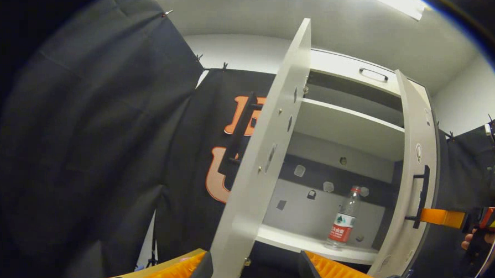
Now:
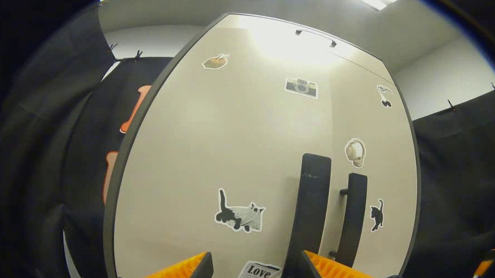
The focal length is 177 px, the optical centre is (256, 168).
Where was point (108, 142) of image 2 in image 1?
[213, 139]
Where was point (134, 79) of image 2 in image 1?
[227, 88]
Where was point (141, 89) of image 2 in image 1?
[237, 99]
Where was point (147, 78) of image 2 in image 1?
[239, 89]
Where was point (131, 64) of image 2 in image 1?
[221, 74]
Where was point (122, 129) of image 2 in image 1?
[227, 130]
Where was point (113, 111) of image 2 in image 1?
[213, 115]
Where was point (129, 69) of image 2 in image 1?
[219, 79]
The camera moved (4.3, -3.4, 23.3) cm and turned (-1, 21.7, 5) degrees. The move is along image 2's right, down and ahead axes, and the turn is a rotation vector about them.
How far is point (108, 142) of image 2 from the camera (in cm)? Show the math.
Match in image 1: (213, 139)
Lens distortion: too large to triangulate
Depth by eye ≈ 58.2 cm
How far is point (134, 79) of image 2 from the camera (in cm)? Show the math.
Match in image 1: (227, 88)
Lens distortion: too large to triangulate
Depth by eye ≈ 68.0 cm
